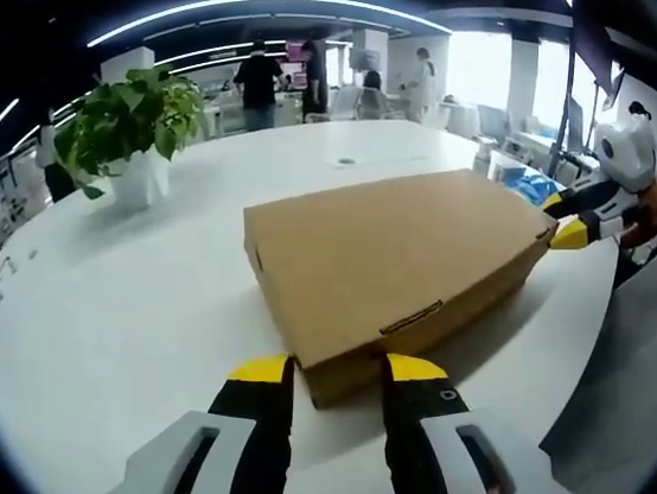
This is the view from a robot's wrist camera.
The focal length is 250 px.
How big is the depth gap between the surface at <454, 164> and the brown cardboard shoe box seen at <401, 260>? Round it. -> Something like 45 cm.
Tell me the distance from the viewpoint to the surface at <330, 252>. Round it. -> 15 cm.
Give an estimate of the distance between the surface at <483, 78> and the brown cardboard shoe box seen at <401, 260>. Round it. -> About 559 cm apart.
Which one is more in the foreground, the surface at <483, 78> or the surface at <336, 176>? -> Closer: the surface at <336, 176>
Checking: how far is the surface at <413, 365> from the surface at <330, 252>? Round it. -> Somewhere around 8 cm.
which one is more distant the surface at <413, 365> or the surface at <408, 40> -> The surface at <408, 40> is the farther one.
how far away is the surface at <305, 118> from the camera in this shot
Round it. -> Roughly 259 cm.
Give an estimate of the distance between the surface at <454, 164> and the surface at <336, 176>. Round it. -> About 35 cm apart.
